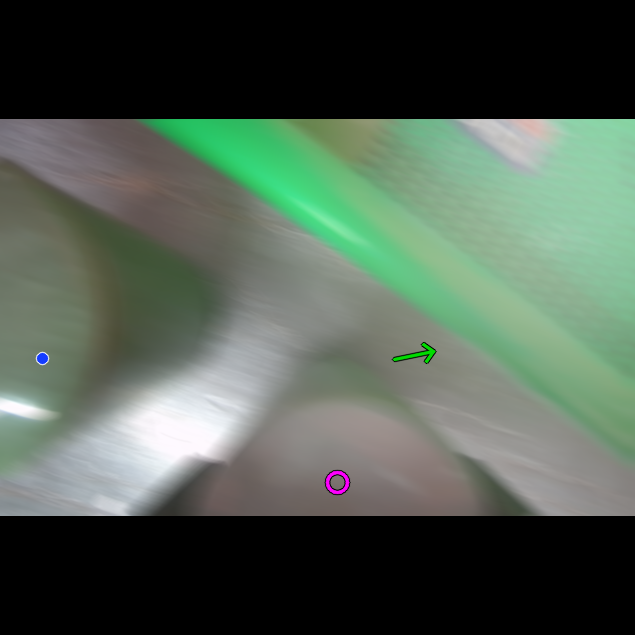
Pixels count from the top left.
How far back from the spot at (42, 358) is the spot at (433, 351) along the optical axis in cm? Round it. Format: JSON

{"estimate_cm": 9}

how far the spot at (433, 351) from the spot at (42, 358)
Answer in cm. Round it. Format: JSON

{"estimate_cm": 16}

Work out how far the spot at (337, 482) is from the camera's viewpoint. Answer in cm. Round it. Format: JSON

{"estimate_cm": 6}

